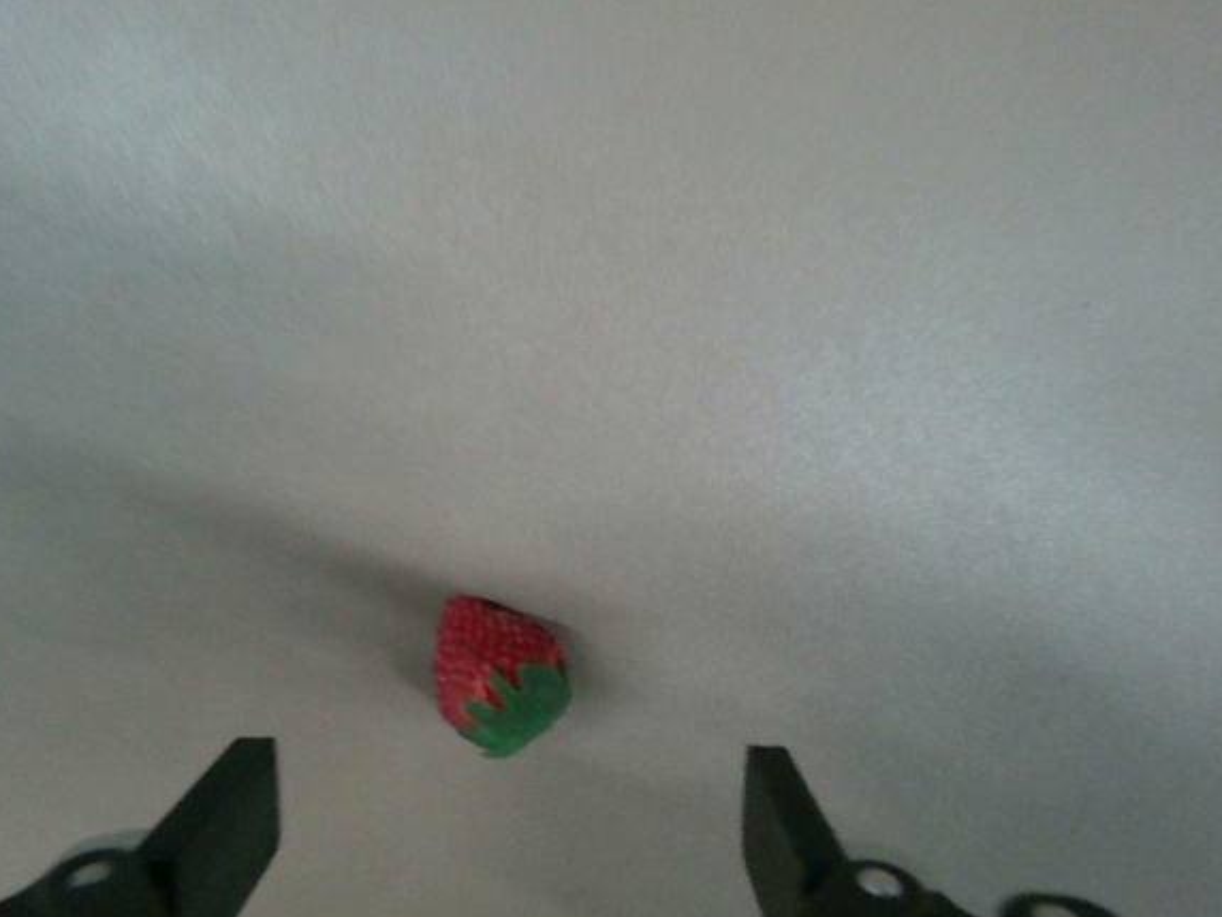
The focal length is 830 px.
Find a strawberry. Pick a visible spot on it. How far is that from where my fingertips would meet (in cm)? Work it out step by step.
Where the fingertips would meet: at (512, 794), depth ≈ 16.4 cm
Strawberry: at (498, 663), depth ≈ 19.2 cm
Forward = object depth - fingertip depth = 19.2 - 16.4 = 2.8 cm
Right of the fingertips ≈ -0.5 cm
Down from the fingertips ≈ -2.0 cm
Total distance = √(forward² + right² + down²) = √(2.8² + (-0.5)² + (-2.0)²) = 3.5 cm
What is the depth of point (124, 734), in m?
0.207
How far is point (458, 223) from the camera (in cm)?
19.2
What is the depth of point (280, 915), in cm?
21.5
